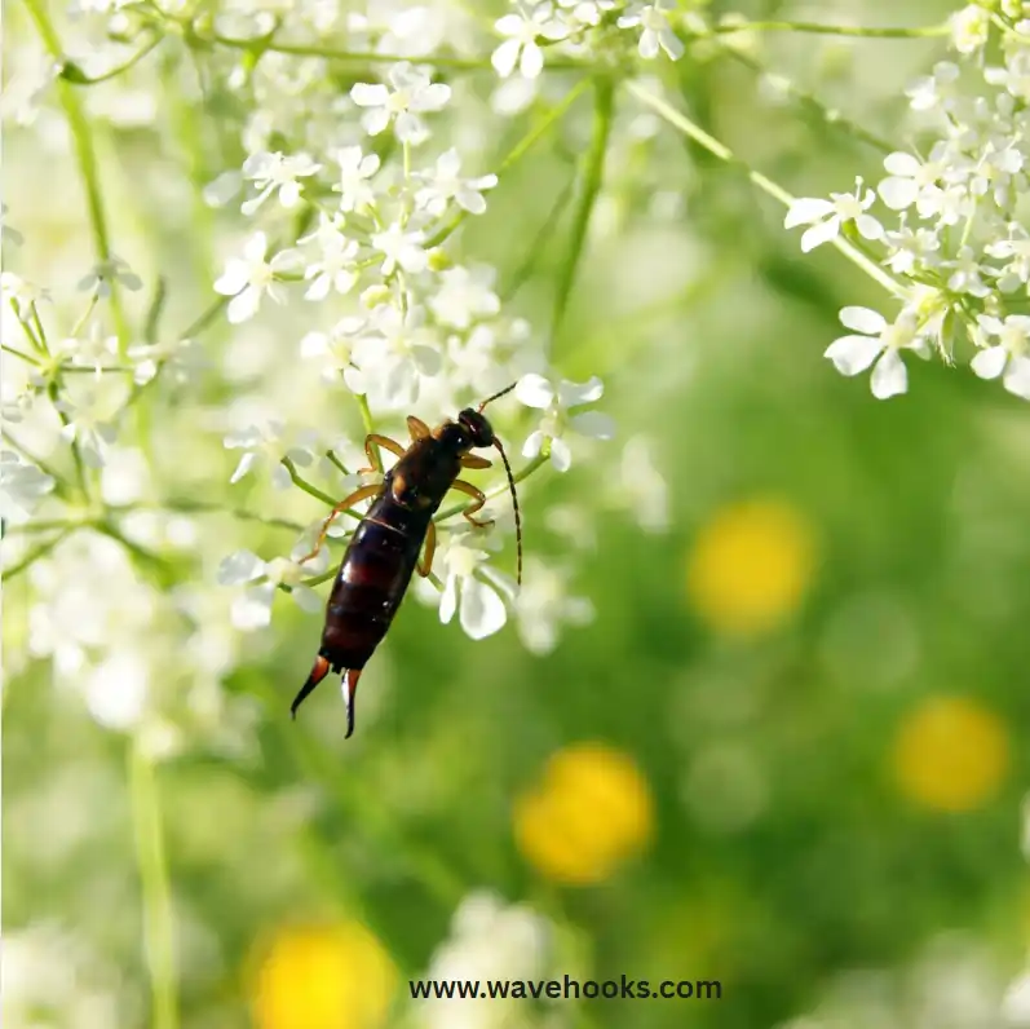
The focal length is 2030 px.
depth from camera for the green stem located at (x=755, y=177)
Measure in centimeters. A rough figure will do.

9 centimeters

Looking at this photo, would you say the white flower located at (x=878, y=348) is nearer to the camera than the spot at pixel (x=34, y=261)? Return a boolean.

true

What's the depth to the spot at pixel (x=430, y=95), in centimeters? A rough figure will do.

9 centimeters

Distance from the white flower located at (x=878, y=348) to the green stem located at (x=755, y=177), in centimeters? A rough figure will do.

1 centimeter

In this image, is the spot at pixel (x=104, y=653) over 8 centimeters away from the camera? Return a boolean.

true

